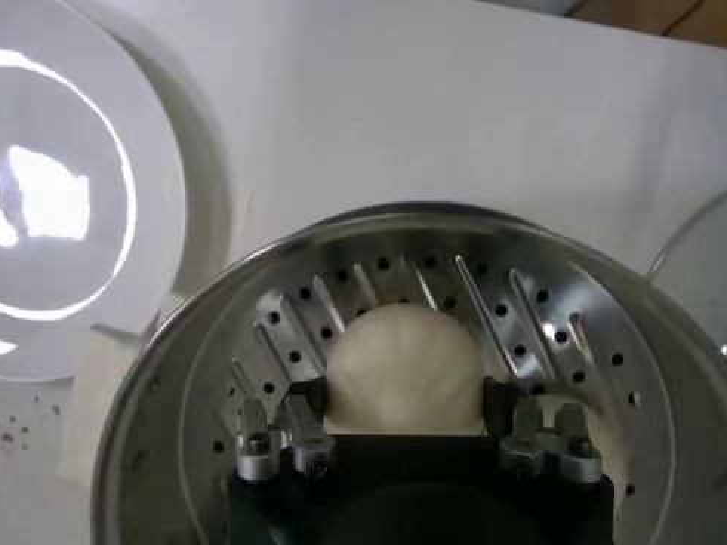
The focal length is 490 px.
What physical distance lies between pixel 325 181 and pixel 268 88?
0.09 meters

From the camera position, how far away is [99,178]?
410 mm

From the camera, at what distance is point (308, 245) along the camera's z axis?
195 millimetres

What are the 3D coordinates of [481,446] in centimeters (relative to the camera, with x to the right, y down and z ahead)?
(3.9, 5.7, 15.7)

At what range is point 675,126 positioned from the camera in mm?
369

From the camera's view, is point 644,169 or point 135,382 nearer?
point 135,382

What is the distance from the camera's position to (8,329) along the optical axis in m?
0.44

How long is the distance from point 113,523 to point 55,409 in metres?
0.30

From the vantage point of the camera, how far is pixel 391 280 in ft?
0.87

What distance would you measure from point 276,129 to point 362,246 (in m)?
0.18

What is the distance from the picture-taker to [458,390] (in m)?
0.22

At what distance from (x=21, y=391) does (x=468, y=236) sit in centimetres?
44.9

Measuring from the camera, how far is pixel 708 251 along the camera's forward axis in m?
0.38

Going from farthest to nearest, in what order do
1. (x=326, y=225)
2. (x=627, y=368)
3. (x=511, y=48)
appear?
1. (x=511, y=48)
2. (x=627, y=368)
3. (x=326, y=225)

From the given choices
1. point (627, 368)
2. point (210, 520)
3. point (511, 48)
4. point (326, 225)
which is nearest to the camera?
point (326, 225)

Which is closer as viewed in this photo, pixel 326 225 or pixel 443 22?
pixel 326 225

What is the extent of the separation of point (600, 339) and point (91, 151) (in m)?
0.41

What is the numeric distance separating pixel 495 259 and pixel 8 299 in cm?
43.0

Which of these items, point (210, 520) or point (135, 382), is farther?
point (210, 520)

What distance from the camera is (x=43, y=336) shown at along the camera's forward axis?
0.44m

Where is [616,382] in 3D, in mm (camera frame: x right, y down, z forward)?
(139, 61, 260)

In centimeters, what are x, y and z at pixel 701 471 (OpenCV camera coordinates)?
(16.9, 10.0, 23.5)

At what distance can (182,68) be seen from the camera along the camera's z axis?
1.288 ft
